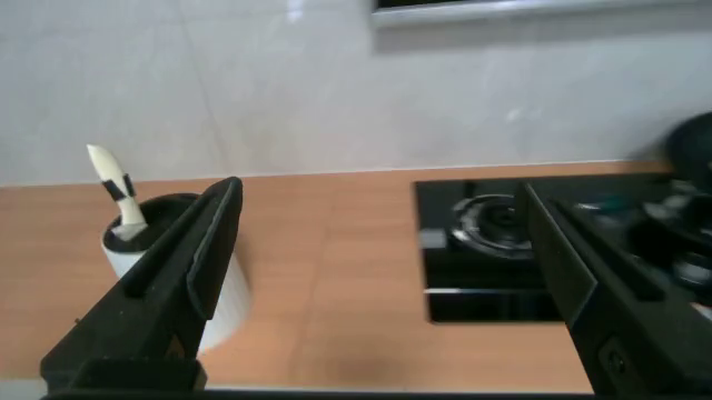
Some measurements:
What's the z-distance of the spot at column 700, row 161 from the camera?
about 67.2 centimeters
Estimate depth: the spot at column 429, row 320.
about 52.5 centimeters
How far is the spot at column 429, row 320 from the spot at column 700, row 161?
about 60.9 centimeters
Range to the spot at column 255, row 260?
about 67.0 centimeters
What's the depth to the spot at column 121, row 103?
about 90.2 centimeters
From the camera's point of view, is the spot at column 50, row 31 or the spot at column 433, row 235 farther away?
the spot at column 50, row 31
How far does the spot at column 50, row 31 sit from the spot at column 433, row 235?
about 96.2 centimeters
